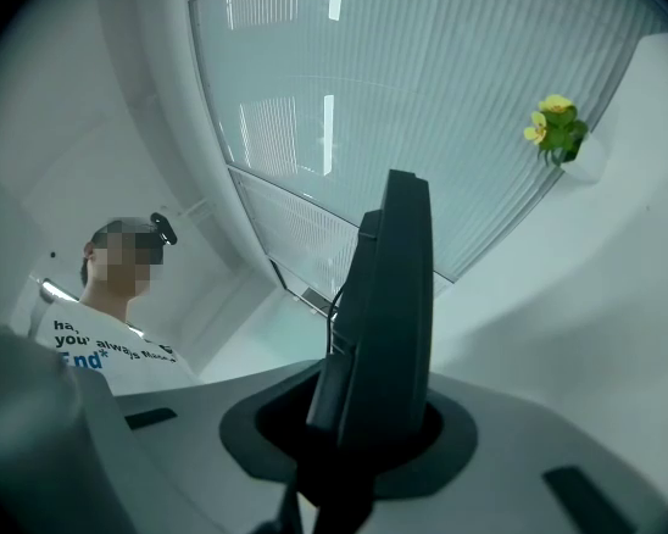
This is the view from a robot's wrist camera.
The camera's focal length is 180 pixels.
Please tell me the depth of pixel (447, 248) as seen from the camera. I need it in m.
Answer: ~0.60 meters
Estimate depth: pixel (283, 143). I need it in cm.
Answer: ~72 centimeters
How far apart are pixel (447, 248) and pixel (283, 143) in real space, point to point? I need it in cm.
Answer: ~81 centimeters
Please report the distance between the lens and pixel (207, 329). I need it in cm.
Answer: ~242 centimeters
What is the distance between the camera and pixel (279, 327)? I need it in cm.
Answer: ~244 centimeters
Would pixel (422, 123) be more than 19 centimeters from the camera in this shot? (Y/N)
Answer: Y
